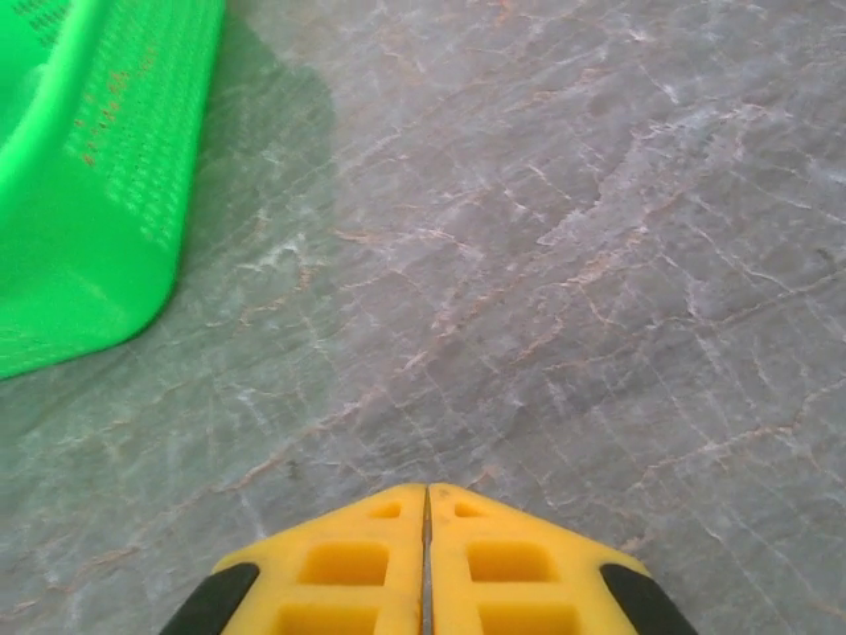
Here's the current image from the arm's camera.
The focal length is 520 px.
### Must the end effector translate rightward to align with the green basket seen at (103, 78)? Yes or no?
no

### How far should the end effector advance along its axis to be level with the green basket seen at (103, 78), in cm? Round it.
~16 cm

